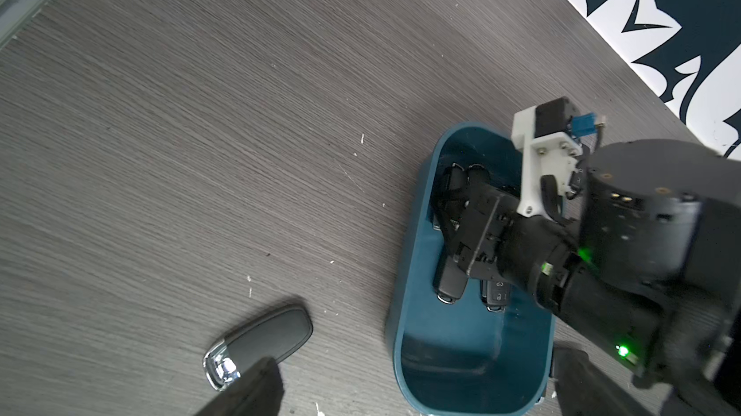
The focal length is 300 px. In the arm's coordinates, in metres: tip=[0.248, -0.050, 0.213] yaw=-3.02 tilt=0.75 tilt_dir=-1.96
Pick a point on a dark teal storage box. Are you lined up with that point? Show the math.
Dark teal storage box: at (472, 357)
Going straight down, the gripper lands at: (325, 302)
Offset right in the picture ≈ 0.156 m
Offset up in the picture ≈ -0.061 m
Picture right, in the arm's axes = (cos(yaw), sin(yaw)) = (cos(-3.02), sin(-3.02)) = (-0.993, -0.121)
Picture up, in the arm's axes = (-sin(yaw), cos(yaw)) = (0.121, -0.993)
Move = offset right × picture right + offset up × picture up = 0.156 × (-0.993, -0.121) + (-0.061) × (0.121, -0.993) = (-0.162, 0.042) m
Target = tip + move = (0.248, -0.050) + (-0.162, 0.042) = (0.086, -0.008) m
Length of the move = √((-0.162)² + 0.042²) = 0.167 m
Lined up (within 0.02 m)? 0.167 ≥ 0.02, so no
